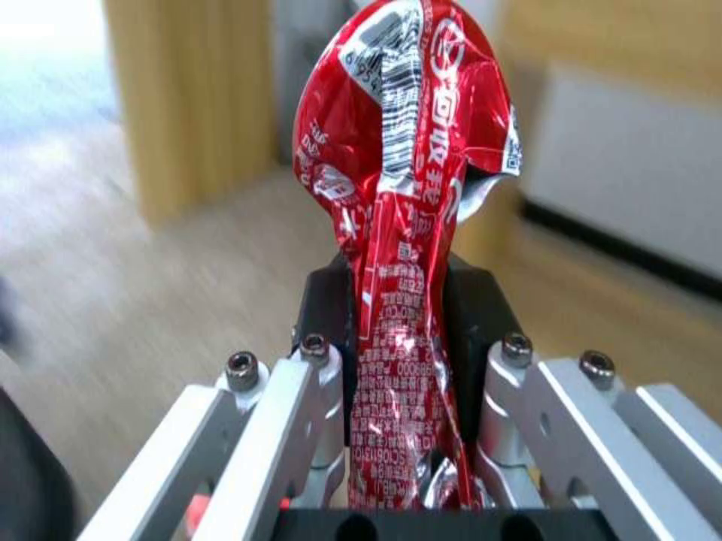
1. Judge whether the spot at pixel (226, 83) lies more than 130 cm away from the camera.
no
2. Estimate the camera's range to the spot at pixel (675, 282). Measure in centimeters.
84.7 cm
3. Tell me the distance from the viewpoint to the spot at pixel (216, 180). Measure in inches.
34.8 in
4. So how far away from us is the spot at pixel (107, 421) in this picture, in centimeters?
52.8 cm
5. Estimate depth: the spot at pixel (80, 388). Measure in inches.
22.0 in
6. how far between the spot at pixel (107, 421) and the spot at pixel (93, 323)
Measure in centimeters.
18.8 cm
